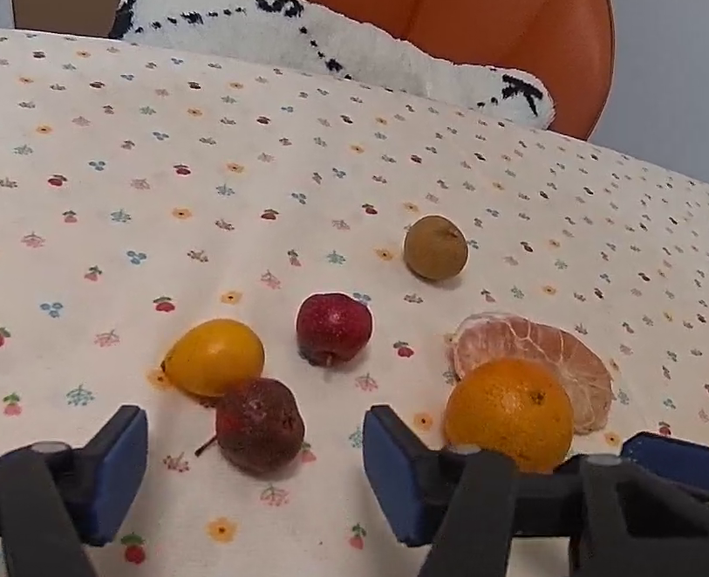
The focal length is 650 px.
(1) Range to the spot at x=95, y=429? No need to be exact. Reply in plain English.
Solution: Looking through the camera, the spot at x=95, y=429 is about 0.17 m away.
(2) How far into the scene is the spot at x=210, y=505, counting from the camera? No need to be exact. Reply in plain English.
Solution: The scene depth at the spot at x=210, y=505 is 0.16 m.
(3) How far apart, point to point, are the spot at x=330, y=288 and the spot at x=535, y=271? No need to be exact. Reply in plain English.
Solution: Measured point to point, the spot at x=330, y=288 and the spot at x=535, y=271 are 0.12 m apart.
